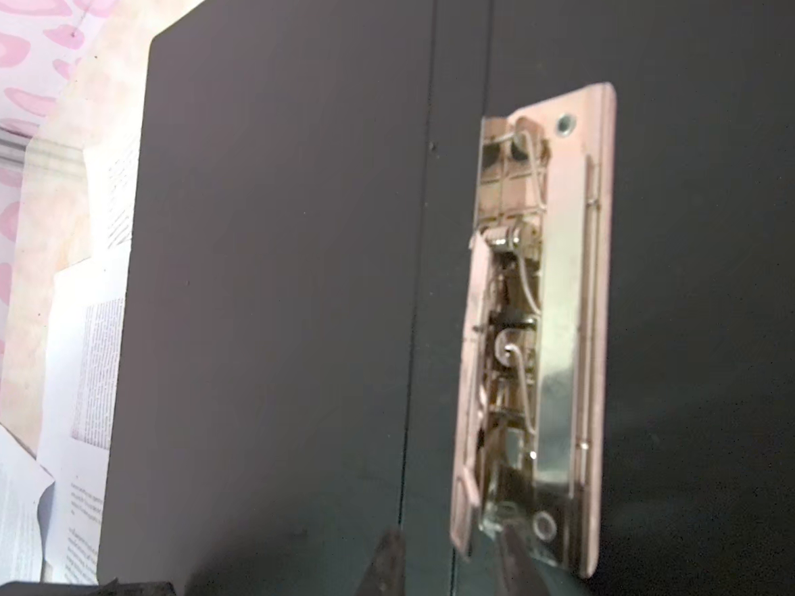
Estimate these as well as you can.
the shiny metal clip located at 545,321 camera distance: 103 mm
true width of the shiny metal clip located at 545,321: 33 mm
